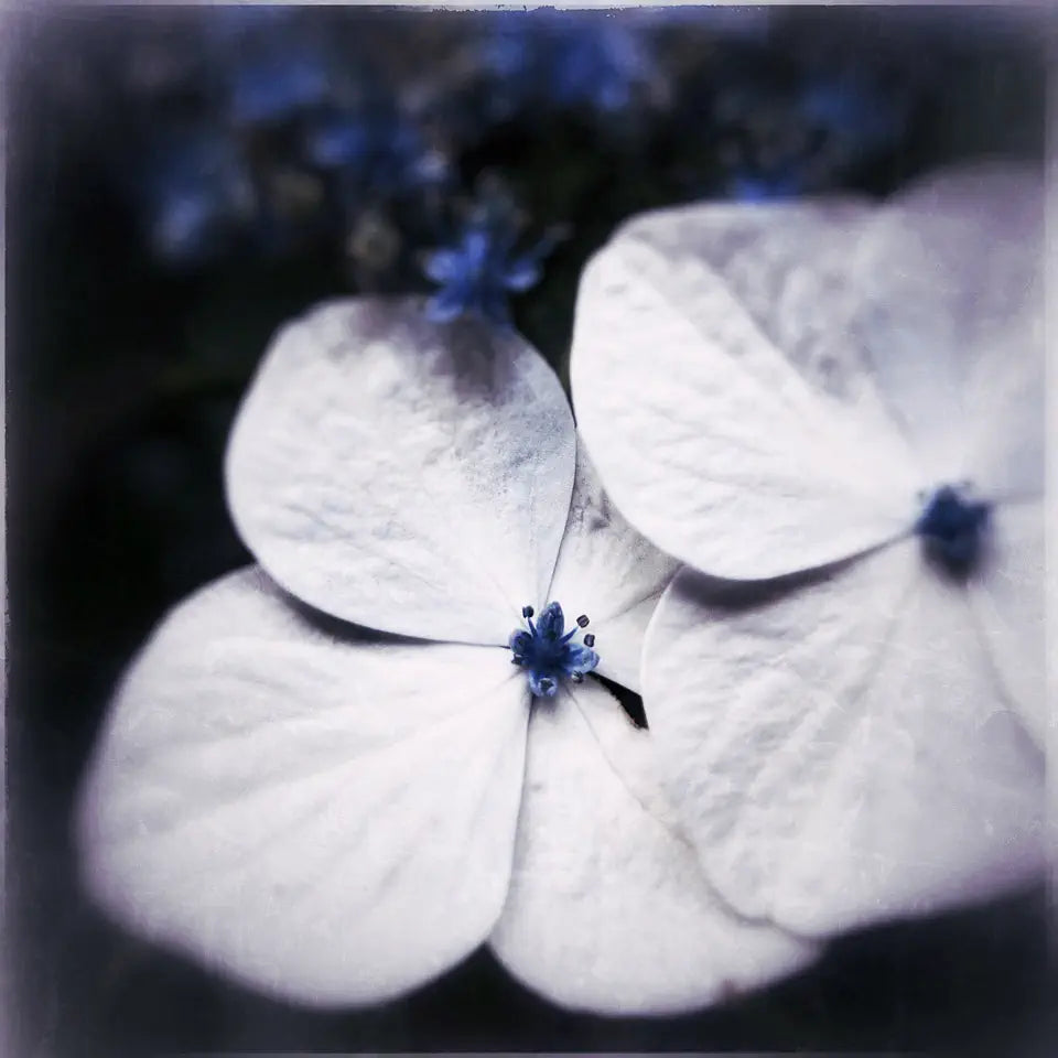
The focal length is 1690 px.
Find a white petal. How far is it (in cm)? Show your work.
Location: (306, 798)
Edges: (95, 758), (511, 838)
Size in pixels = √((511 − 95)² + (838 − 758)²) = 424 px
Physical size ≈ 2.3 cm
Distance = focal length × physical size / size in pixels = 1690 × 2.3 / 424 = 9.2 cm
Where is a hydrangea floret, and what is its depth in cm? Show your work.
Location: (835, 532)
Edges: (808, 202), (874, 918)
Size in pixels = √((874 − 808)² + (918 − 202)²) = 719 px
Physical size ≈ 3.9 cm
Distance = focal length × physical size / size in pixels = 1690 × 3.9 / 719 = 9.2 cm
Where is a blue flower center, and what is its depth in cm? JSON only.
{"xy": [551, 650], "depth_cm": 9.2}
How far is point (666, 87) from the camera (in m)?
0.095
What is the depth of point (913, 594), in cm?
9.3
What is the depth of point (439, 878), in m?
0.091
